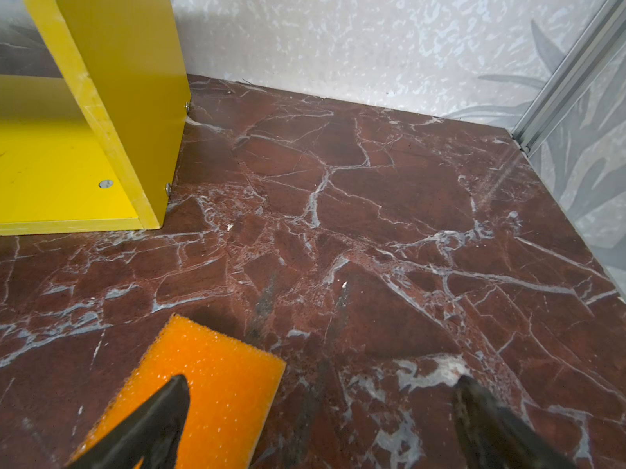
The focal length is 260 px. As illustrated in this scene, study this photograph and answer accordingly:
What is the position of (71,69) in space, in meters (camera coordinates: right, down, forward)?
(-0.111, -0.071, 0.124)

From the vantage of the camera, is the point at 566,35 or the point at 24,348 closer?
the point at 24,348

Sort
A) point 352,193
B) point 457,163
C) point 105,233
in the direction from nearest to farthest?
1. point 105,233
2. point 352,193
3. point 457,163

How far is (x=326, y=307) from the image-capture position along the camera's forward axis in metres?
0.19

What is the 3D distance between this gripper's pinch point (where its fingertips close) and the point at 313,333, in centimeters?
8.1

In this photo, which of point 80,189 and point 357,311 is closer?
point 357,311

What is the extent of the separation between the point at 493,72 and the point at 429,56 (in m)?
0.10

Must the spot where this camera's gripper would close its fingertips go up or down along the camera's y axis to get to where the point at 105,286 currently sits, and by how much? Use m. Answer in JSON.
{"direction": "up", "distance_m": 0.019}

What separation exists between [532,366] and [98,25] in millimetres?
321

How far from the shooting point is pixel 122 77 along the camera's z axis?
16.0 cm

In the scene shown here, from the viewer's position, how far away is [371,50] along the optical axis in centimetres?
36.8

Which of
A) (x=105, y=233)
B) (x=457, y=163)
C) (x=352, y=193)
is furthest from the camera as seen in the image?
(x=457, y=163)

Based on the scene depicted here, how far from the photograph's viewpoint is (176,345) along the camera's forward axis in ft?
0.47

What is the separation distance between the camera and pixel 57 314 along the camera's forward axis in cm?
16.3

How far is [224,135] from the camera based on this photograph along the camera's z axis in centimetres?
29.1

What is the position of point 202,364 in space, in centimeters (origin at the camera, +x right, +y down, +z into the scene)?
(-5.8, 6.4, 13.9)

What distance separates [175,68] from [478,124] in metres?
0.40

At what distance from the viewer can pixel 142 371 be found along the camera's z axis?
0.439 ft

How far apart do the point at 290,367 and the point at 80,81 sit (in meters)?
0.18

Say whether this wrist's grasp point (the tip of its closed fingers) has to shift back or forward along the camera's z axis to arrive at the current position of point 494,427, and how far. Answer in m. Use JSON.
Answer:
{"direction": "back", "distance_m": 0.024}

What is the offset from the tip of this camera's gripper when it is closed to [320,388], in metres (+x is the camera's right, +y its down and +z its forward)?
(0.004, 0.034, 0.061)

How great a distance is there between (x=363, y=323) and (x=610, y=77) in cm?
43.3

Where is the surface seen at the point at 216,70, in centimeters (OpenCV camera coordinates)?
(-14.3, -22.7, 39.6)

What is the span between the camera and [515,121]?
41.5 cm

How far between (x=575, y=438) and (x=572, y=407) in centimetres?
1.8

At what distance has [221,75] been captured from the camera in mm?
400

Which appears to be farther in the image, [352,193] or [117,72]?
[352,193]
